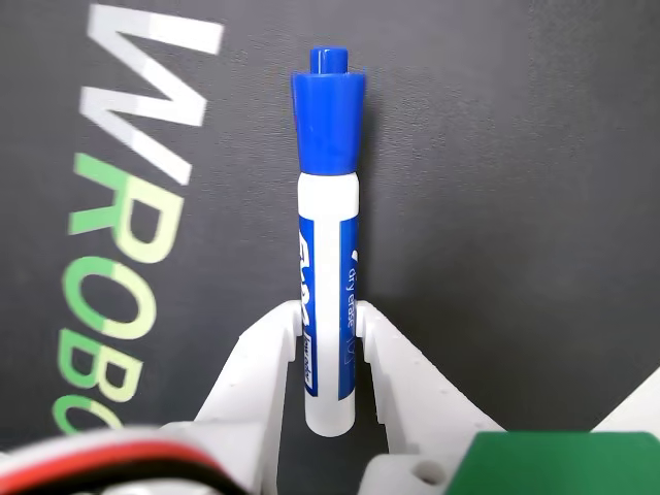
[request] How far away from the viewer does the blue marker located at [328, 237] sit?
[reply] 9.6 centimetres
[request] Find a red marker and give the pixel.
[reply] I don't see the red marker anywhere in the frame.
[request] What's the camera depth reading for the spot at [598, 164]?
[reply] 9.6 centimetres
